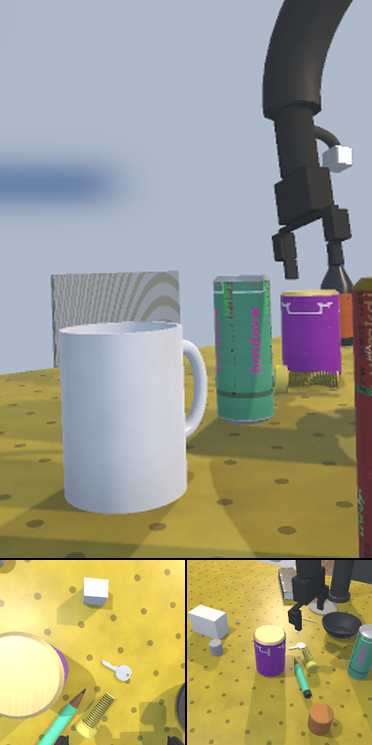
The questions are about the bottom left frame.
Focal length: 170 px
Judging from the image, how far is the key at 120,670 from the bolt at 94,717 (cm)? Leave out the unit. 8.0
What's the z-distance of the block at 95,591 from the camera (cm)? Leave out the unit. 23.2
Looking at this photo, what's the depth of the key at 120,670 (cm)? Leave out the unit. 25.8
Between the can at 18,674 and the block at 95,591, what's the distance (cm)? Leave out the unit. 14.6
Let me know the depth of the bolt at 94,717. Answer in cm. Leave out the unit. 23.1
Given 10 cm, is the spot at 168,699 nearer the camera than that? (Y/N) N
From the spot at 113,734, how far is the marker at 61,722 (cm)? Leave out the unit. 8.8
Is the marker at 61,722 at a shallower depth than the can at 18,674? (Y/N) N
